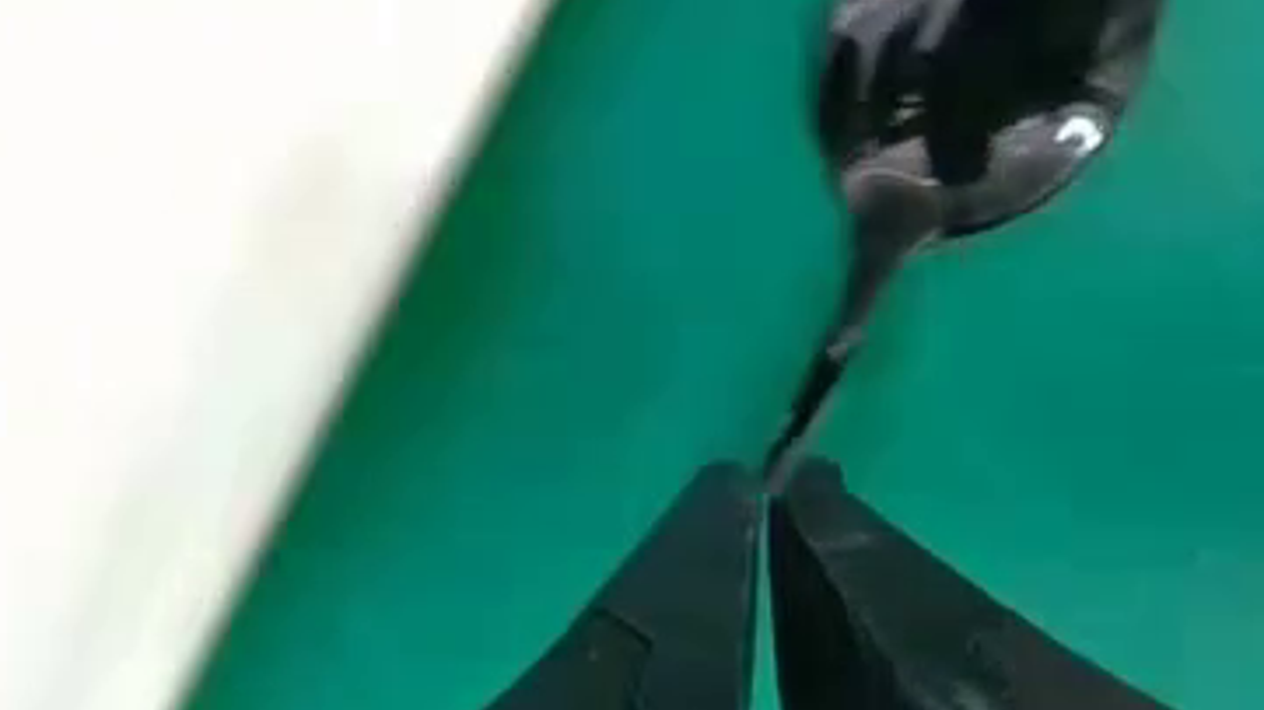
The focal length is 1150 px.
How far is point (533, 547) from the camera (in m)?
0.173
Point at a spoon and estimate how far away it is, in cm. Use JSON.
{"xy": [978, 26], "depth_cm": 15.4}
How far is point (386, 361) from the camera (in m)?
0.171
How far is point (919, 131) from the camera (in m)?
0.157
